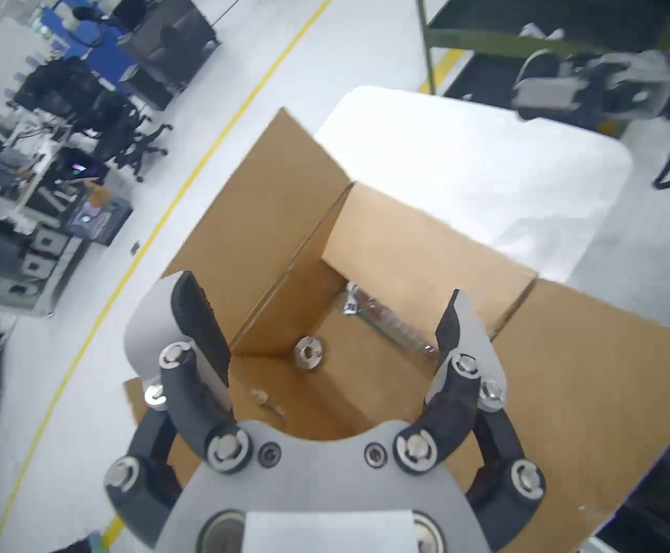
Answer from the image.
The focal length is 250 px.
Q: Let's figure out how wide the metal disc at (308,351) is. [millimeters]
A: Roughly 56 millimeters.
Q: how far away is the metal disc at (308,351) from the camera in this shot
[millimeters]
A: 468 millimeters.
